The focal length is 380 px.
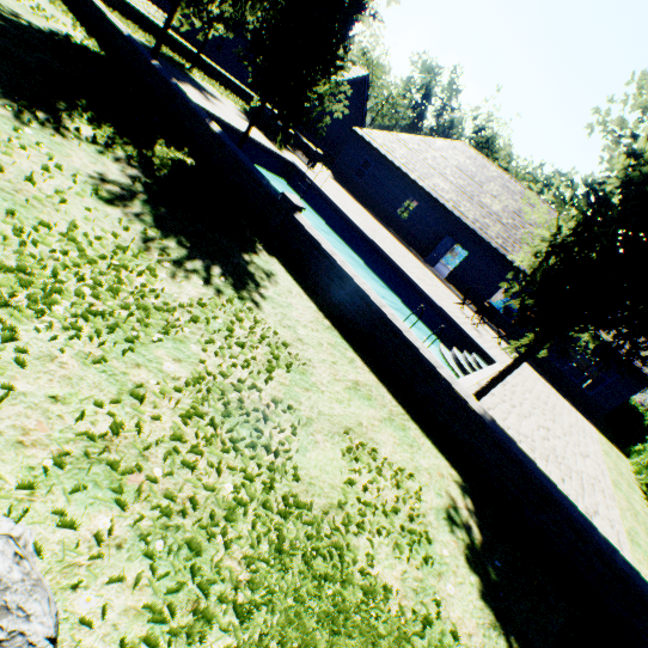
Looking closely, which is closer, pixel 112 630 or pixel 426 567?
pixel 112 630

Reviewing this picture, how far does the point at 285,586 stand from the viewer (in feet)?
9.03

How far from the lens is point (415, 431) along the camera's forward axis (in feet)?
20.2

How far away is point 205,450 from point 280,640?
4.86 ft

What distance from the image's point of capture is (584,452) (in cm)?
1351

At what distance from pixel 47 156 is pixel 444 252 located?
24443 mm

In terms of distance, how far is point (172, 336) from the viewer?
13.3 ft

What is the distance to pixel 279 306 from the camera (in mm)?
6360

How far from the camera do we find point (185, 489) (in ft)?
9.26

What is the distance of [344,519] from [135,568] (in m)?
1.99

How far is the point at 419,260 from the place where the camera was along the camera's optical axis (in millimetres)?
25489

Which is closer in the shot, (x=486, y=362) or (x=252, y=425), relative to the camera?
(x=252, y=425)

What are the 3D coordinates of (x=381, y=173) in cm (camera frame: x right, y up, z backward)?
(424, 1105, -2918)

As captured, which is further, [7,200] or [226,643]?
[7,200]

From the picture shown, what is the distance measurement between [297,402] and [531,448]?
7.77 meters

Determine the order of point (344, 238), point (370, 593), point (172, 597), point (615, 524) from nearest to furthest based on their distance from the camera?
point (172, 597)
point (370, 593)
point (615, 524)
point (344, 238)

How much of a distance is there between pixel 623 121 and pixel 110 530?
28.2 ft

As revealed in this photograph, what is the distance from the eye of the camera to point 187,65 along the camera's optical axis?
74.9 ft

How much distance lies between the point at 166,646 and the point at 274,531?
1.12m

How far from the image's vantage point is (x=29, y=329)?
299 cm

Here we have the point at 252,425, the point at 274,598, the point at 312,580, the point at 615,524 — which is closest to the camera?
the point at 274,598

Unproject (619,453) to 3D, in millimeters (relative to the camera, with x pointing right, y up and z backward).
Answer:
(14377, -6350, -18877)

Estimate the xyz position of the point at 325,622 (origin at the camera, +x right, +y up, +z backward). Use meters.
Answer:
(0.01, -2.18, -2.68)
